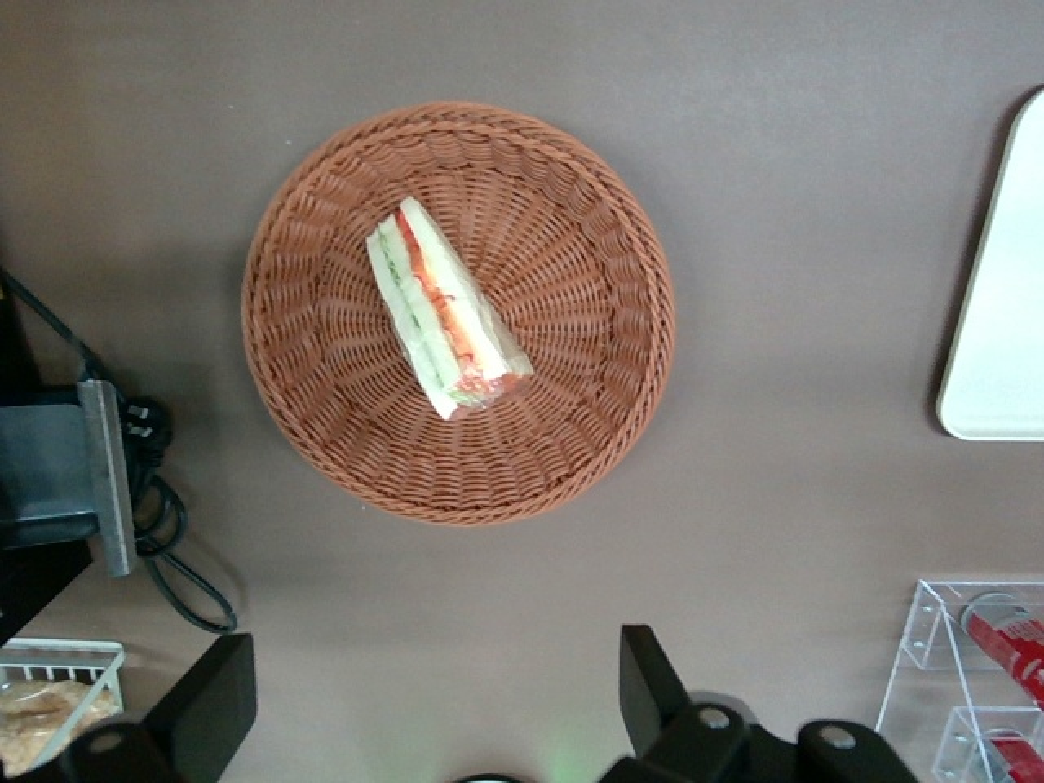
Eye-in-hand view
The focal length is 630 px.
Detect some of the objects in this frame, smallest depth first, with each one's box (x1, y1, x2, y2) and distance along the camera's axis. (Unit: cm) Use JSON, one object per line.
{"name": "wrapped sandwich", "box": [367, 197, 533, 419], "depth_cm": 37.3}
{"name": "brown wicker basket", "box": [243, 103, 674, 525], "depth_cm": 44.9}
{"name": "white tray", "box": [938, 91, 1044, 440], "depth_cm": 50.4}
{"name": "red beverage can", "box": [961, 592, 1044, 708], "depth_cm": 56.8}
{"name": "white plastic basket", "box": [0, 638, 126, 767], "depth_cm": 57.4}
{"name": "clear acrylic rack", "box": [876, 581, 1044, 783], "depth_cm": 61.9}

